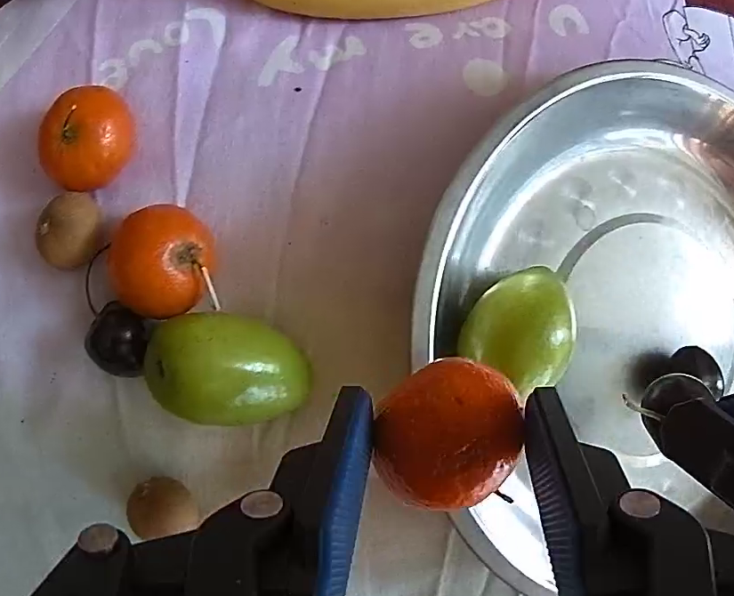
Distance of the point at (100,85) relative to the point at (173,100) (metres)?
0.03 metres.
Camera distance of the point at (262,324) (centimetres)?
18 centimetres.
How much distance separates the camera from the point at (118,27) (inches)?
7 inches.
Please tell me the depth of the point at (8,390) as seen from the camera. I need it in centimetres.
18 centimetres.
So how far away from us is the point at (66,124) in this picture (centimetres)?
16 centimetres.
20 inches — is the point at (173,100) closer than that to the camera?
Yes.
